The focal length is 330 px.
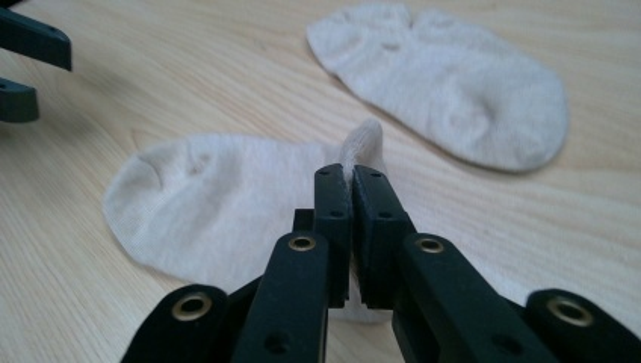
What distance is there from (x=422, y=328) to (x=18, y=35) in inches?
10.04

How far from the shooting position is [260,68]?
9.02 inches

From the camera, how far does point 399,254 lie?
0.073 m

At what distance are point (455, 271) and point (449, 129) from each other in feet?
0.398

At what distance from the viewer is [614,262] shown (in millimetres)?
124

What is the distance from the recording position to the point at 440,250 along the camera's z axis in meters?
0.069

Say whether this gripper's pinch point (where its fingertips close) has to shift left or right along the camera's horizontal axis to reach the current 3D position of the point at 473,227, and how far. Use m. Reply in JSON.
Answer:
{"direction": "right", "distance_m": 0.057}

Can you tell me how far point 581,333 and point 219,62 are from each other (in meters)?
0.249

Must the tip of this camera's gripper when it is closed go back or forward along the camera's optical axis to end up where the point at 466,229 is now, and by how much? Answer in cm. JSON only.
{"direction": "forward", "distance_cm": 2.8}

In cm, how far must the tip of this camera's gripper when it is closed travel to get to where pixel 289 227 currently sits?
4.3

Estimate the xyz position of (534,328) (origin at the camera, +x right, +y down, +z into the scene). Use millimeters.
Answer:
(37, 26, 56)

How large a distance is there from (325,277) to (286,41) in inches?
8.68

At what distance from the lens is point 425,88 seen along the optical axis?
0.186m

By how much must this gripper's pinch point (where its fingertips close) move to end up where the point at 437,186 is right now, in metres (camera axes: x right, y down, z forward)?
(0.047, -0.004, 0.042)

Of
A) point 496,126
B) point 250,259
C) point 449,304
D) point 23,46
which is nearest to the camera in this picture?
point 449,304

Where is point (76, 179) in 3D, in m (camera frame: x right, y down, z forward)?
(-0.146, -0.001, 0.195)

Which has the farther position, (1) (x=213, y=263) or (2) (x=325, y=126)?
(2) (x=325, y=126)

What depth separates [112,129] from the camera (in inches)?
8.56

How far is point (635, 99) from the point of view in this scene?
0.166 metres

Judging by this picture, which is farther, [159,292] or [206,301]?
[159,292]

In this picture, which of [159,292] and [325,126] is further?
[325,126]

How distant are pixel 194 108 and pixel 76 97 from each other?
0.107m

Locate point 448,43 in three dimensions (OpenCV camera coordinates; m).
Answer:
(0.084, -0.090, 0.213)

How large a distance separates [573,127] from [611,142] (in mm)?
16

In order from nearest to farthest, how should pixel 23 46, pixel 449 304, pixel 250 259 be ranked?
1. pixel 449 304
2. pixel 250 259
3. pixel 23 46

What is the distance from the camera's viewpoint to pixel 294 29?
252 mm

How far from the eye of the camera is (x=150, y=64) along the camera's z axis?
25.6 cm
